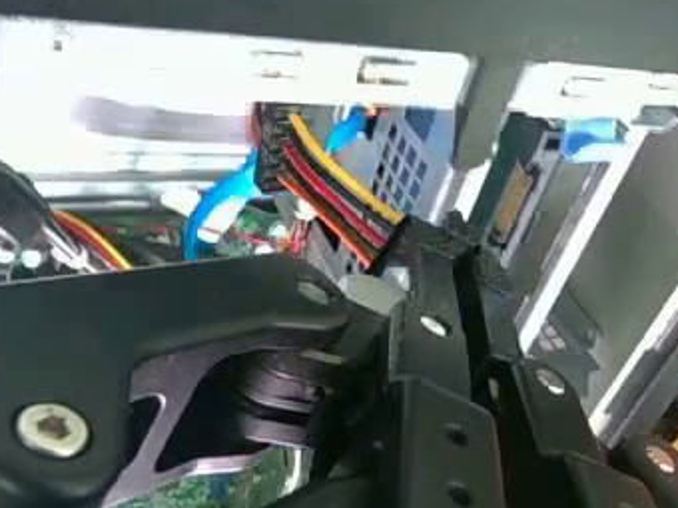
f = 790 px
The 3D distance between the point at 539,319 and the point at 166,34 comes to 15.4cm.
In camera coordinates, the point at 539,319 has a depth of 24.0cm.
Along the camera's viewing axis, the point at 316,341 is 11.2cm out.
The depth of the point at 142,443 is 9.7cm.
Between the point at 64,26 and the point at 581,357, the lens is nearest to the point at 64,26.
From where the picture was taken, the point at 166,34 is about 12.5cm away.
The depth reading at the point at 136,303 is 9.6cm.
